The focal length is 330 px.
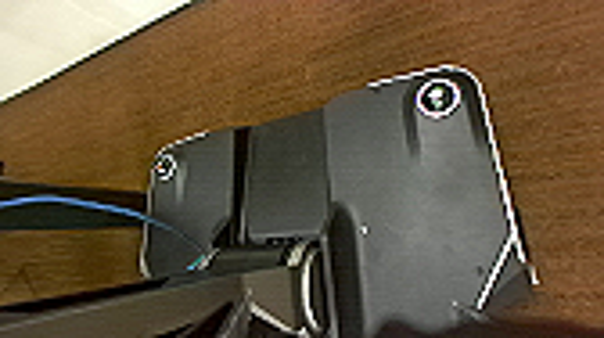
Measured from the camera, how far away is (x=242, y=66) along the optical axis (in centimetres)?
82.1

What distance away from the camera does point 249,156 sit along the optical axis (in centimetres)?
64.9

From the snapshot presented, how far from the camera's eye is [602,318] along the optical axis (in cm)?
45.0

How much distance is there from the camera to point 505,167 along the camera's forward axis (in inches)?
19.57

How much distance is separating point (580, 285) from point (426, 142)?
0.987 feet

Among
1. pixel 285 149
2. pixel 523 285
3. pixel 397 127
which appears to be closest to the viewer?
pixel 523 285

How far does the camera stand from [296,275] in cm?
39.7

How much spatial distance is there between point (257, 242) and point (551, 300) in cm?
47.8

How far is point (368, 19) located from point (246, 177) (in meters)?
0.446

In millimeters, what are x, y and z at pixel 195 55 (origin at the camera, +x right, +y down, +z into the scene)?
(-300, -322, 924)

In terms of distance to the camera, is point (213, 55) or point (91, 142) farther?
point (91, 142)

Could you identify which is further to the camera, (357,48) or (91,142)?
(91,142)

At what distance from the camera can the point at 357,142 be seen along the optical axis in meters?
0.498

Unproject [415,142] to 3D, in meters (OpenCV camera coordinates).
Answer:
(0.161, -0.038, 0.461)

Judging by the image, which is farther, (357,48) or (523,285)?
(357,48)

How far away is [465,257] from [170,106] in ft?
2.842

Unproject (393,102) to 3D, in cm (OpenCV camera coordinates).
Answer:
(13.8, -10.0, 48.7)

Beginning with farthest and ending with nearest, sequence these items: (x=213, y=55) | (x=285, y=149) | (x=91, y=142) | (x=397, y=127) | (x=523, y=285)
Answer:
(x=91, y=142) > (x=213, y=55) > (x=285, y=149) > (x=397, y=127) > (x=523, y=285)

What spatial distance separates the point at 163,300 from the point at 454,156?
383 mm

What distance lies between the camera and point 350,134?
0.507m

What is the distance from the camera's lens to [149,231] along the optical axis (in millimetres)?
676

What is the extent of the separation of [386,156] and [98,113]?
1117 millimetres

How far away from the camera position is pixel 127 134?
3.630 feet
